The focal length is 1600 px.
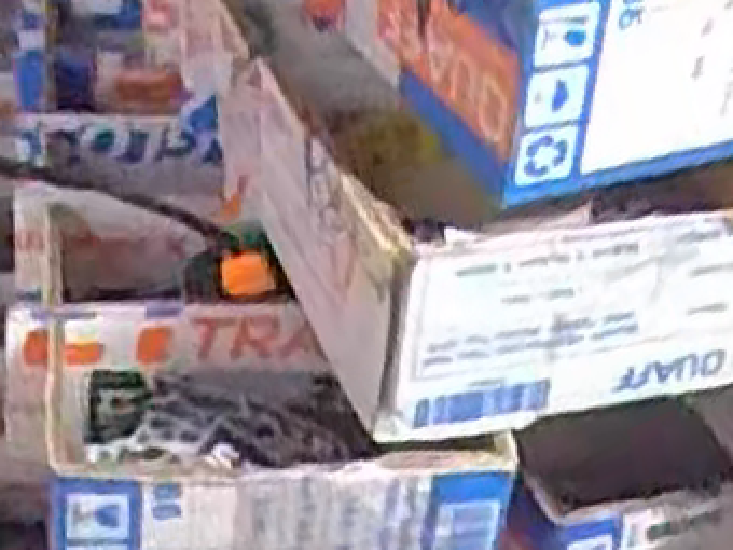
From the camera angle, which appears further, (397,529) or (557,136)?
(397,529)

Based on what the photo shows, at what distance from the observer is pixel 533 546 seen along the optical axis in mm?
611

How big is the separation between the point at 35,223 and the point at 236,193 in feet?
0.287

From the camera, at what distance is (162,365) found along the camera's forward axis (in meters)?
0.588

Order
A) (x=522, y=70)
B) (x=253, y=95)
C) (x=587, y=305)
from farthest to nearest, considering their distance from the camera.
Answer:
(x=253, y=95)
(x=587, y=305)
(x=522, y=70)

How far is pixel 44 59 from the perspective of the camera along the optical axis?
780 mm

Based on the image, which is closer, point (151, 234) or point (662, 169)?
point (662, 169)

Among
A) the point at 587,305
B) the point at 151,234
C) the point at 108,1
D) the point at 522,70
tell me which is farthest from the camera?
the point at 108,1

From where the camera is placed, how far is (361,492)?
0.522m

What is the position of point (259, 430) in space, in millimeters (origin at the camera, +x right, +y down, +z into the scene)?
(-37, 54, 562)

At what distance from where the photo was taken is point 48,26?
2.531 ft

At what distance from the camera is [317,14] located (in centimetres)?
56.8

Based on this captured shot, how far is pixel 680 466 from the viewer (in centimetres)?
70.4

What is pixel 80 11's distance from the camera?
77.1cm

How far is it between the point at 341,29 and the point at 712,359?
0.175 metres

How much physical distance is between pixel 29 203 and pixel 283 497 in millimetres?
191

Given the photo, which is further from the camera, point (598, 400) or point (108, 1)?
point (108, 1)

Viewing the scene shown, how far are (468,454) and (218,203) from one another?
6.31 inches

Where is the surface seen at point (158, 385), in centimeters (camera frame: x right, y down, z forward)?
(-7.5, 4.0, 57.8)

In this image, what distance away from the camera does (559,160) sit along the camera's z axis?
1.610 feet

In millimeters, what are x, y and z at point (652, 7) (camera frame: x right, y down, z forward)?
(84, -78, 467)

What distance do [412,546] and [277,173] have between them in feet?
0.476

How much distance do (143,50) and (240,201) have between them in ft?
0.511
